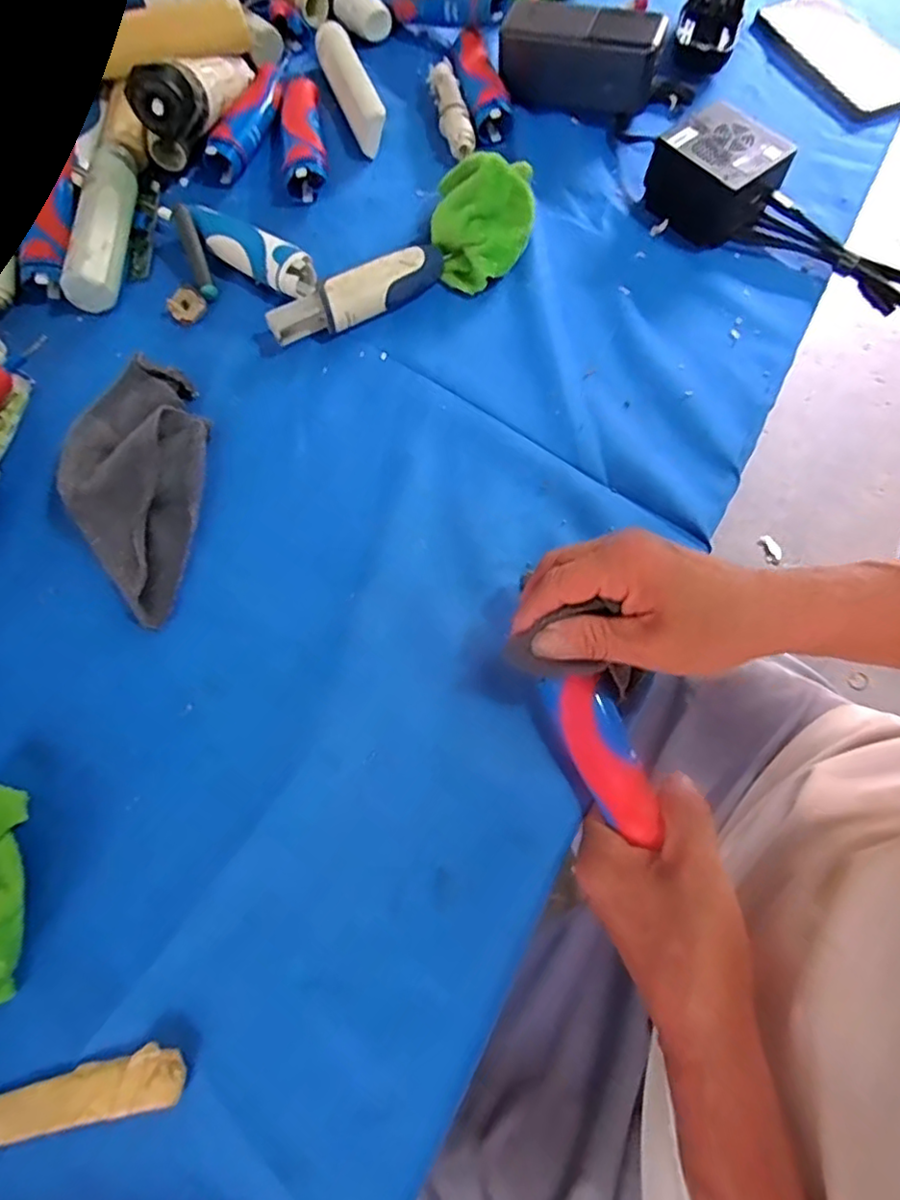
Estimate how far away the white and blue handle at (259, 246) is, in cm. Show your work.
Opposite edges: (193, 225), (316, 284)
Actual span ~ 10.1 cm
Apparent span = sqrt((316 - 193)**2 + (284 - 225)**2) = 136 px
Focal length ~ 600 px
Depth = focal length * actual span / apparent span = 600 * 10.1 / 136 = 44.6 cm
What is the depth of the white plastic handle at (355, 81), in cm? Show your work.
Opposite edges: (322, 23), (380, 145)
Actual span ~ 11.4 cm
Apparent span = sqrt((380 - 322)**2 + (145 - 23)**2) = 135 px
Depth = focal length * actual span / apparent span = 600 * 11.4 / 135 = 50.7 cm
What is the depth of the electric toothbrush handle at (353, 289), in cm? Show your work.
Opposite edges: (269, 330), (442, 257)
Actual span ~ 13.5 cm
Apparent span = sqrt((442 - 269)**2 + (330 - 257)**2) = 188 px
Depth = focal length * actual span / apparent span = 600 * 13.5 / 188 = 43.1 cm
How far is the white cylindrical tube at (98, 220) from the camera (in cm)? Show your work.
Opposite edges: (121, 147), (82, 312)
Actual span ~ 12.6 cm
Apparent span = sqrt((121 - 82)**2 + (312 - 147)**2) = 170 px
Depth = focal length * actual span / apparent span = 600 * 12.6 / 170 = 44.5 cm
